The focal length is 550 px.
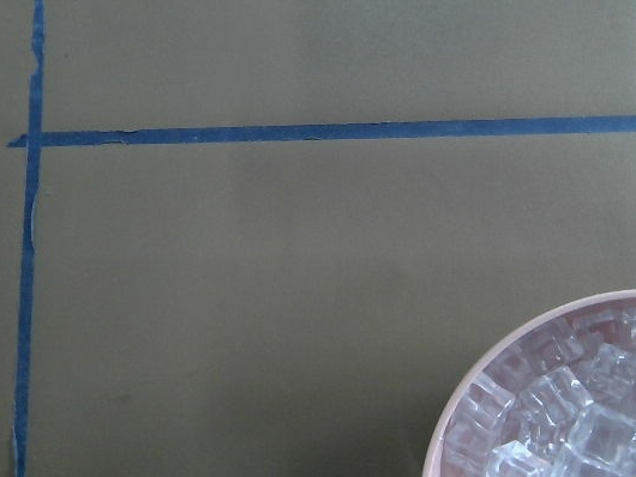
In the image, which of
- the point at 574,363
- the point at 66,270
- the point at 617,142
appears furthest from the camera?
the point at 66,270

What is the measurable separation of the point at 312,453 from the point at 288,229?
14.1 cm

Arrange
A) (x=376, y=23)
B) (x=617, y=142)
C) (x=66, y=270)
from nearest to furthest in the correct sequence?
1. (x=617, y=142)
2. (x=376, y=23)
3. (x=66, y=270)

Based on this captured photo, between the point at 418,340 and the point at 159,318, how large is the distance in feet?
0.550

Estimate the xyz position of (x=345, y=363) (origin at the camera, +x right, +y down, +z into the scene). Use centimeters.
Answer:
(1.7, 7.8, 34.8)

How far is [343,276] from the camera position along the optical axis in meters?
0.351

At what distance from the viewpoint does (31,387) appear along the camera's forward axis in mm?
378

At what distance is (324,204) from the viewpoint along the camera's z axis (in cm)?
35.5

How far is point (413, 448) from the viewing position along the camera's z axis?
13.31 inches

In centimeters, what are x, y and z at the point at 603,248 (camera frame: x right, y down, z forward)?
(17.2, 0.6, 32.7)

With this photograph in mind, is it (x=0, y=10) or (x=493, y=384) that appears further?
(x=0, y=10)

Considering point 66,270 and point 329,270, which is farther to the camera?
point 66,270

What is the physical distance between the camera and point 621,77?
0.331 m

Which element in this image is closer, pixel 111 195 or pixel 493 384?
pixel 493 384

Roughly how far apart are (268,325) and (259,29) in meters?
0.195

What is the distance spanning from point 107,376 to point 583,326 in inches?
11.45

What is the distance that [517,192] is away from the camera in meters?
0.337

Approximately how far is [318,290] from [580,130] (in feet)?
0.623

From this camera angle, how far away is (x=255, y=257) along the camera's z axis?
360mm

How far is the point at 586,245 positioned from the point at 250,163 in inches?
8.50

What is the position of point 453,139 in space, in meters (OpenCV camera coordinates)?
(0.085, -0.062, 0.345)

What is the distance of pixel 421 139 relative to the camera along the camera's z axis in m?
0.348

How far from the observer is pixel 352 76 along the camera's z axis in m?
0.356
